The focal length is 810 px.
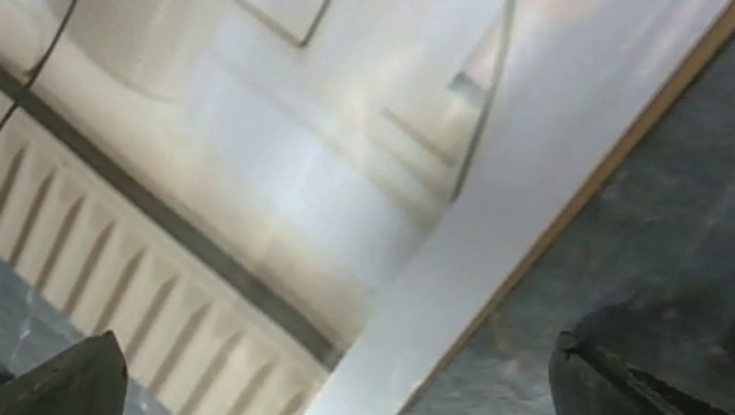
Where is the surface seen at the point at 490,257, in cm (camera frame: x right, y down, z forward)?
(2.3, 1.0, 15.2)

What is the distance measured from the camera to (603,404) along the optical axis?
0.393ft

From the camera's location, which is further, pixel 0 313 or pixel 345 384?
pixel 0 313

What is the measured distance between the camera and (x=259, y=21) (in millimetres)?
159

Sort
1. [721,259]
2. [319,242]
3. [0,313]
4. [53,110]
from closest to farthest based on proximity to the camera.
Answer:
[721,259]
[319,242]
[53,110]
[0,313]

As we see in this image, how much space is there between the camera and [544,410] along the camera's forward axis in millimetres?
159

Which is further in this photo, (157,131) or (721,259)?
(157,131)

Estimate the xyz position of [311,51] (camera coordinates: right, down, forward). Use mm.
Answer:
(-11, -30, 156)

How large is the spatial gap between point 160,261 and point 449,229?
0.237 feet

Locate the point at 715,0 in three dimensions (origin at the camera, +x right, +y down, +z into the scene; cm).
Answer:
(5.3, -3.1, 12.6)

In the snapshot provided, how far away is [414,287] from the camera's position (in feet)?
0.53

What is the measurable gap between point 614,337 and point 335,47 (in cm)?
7.5

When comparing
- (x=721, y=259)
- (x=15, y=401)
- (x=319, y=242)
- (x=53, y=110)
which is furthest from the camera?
(x=53, y=110)

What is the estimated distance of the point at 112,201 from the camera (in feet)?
0.62

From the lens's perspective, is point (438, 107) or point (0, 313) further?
point (0, 313)

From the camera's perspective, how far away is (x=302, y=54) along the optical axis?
0.16m

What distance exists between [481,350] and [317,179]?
0.157 feet

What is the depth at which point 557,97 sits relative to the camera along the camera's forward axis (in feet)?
0.46

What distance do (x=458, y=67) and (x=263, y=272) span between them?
6.3 cm

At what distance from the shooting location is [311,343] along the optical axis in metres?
0.17

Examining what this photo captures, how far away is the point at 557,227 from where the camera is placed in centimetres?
14.7

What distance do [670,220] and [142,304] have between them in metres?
0.12
